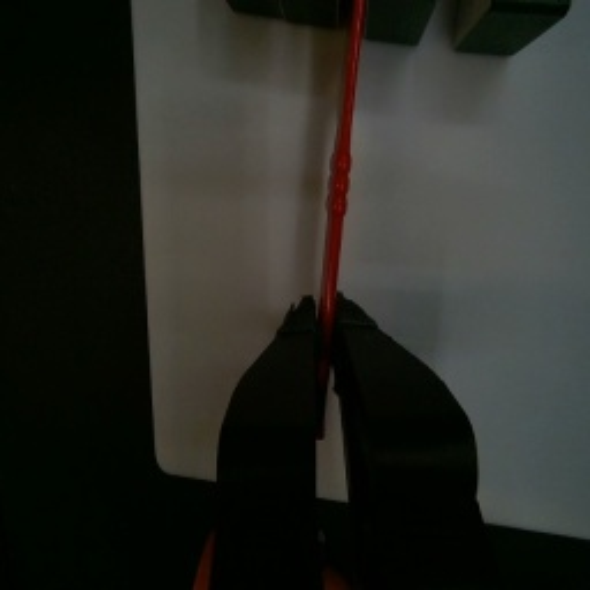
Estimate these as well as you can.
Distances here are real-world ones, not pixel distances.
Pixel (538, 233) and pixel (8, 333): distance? 24.3 centimeters
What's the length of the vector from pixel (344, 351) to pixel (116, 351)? 12.1 centimeters
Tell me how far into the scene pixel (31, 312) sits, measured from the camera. 17.6 centimeters
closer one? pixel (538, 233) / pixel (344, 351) pixel (344, 351)
